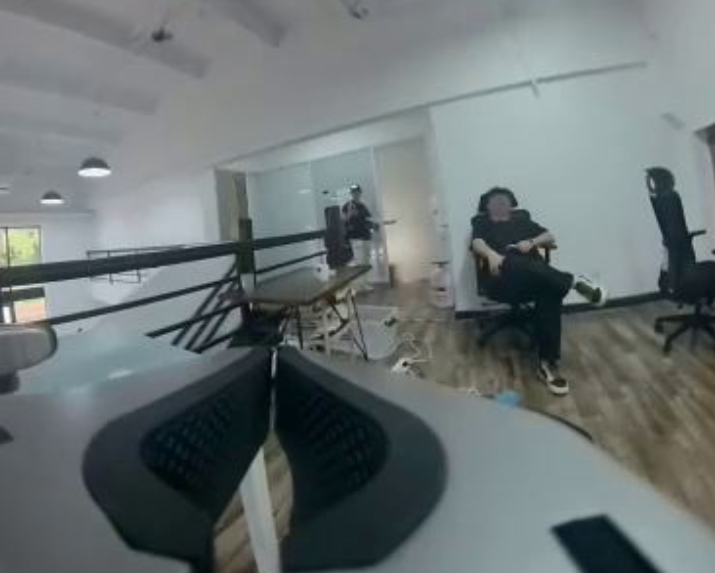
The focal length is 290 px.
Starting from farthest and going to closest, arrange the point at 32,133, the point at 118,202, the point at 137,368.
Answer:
1. the point at 118,202
2. the point at 32,133
3. the point at 137,368

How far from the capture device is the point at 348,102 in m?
2.881

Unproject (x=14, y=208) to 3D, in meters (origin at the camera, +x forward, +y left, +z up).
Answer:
(3.467, 7.172, 1.108)

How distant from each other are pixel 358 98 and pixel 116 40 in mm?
3168

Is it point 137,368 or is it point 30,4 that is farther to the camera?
point 30,4

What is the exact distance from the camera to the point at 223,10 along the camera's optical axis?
6.331 feet

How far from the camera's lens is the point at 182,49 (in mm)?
2620

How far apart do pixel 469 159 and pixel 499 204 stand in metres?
0.559

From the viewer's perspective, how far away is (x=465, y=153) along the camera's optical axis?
107.45 inches

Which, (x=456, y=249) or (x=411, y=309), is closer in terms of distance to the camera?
(x=456, y=249)

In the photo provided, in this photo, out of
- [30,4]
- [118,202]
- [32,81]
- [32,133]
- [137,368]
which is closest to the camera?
[137,368]

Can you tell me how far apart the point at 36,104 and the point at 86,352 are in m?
5.384

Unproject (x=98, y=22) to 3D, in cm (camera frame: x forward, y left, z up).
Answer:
(159.4, 288.0, 291.6)

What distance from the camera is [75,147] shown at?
3.781 metres

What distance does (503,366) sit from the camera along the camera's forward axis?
2.093 metres

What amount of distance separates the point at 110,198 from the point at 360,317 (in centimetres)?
615.3

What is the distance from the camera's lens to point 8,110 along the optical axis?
6.654 feet

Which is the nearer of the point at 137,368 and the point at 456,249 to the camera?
the point at 137,368

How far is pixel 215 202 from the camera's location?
4.236 metres

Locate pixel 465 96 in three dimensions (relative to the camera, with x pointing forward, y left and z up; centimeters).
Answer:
(253.9, -117.5, 176.5)

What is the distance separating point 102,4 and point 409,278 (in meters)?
5.860

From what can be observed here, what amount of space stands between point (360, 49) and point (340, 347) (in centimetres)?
311.7

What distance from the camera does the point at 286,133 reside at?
323.7 centimetres
